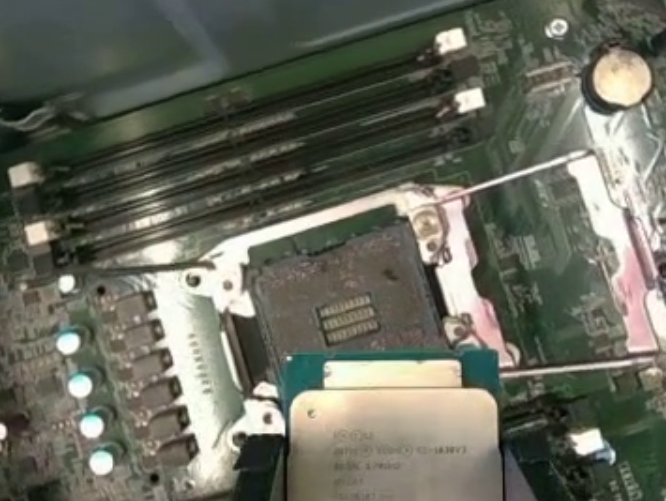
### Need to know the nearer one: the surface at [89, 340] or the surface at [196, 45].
The surface at [196, 45].

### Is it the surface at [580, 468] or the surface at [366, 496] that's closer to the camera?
The surface at [366, 496].

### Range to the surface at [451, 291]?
24.8 cm.

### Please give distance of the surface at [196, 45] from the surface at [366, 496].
13.4 cm.

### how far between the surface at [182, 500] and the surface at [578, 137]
18.3 cm.

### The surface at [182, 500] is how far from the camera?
26.0 cm.

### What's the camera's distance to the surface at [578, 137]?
25.3 cm.

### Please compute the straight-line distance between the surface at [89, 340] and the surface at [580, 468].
16.8 cm.

